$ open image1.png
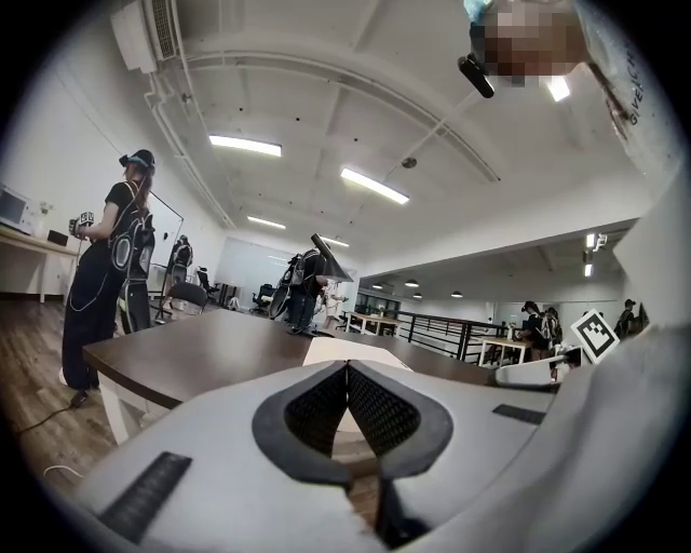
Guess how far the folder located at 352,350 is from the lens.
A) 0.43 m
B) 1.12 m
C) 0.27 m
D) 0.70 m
A
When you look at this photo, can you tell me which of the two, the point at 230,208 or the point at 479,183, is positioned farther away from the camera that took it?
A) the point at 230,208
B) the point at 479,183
A
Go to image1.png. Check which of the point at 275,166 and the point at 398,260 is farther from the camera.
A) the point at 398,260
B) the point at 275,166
A
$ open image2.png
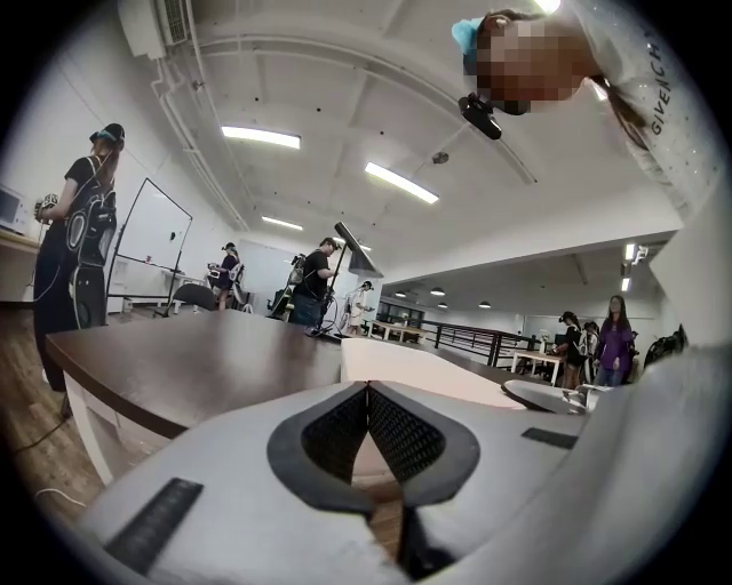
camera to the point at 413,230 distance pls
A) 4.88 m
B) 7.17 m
A
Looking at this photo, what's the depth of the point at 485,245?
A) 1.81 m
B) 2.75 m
B
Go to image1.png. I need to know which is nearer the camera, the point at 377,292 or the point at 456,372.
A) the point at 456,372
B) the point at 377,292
A
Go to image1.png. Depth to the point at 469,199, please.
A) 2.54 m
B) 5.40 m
A
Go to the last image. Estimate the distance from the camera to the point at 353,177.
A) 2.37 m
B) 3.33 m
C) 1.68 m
B
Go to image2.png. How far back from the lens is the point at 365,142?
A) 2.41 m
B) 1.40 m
A
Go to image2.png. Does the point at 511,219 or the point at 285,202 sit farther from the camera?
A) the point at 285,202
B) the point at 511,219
A
